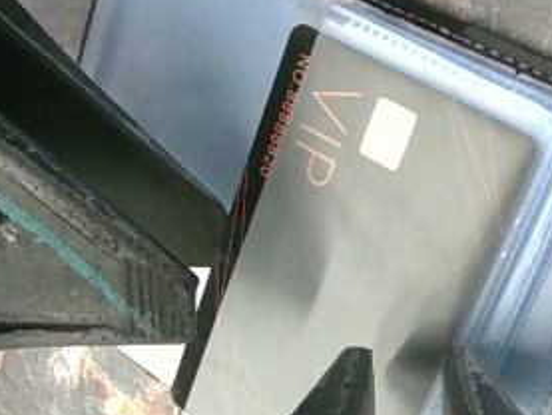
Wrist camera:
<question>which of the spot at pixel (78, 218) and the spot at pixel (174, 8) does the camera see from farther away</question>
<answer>The spot at pixel (174, 8)</answer>
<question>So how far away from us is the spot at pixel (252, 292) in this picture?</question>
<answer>Approx. 17.4 cm</answer>
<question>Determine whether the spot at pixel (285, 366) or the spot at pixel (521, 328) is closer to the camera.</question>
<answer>The spot at pixel (521, 328)</answer>
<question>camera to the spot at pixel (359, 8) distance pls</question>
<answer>Approx. 16.5 cm</answer>
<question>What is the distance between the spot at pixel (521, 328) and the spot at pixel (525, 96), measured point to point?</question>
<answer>Approx. 3.9 cm</answer>
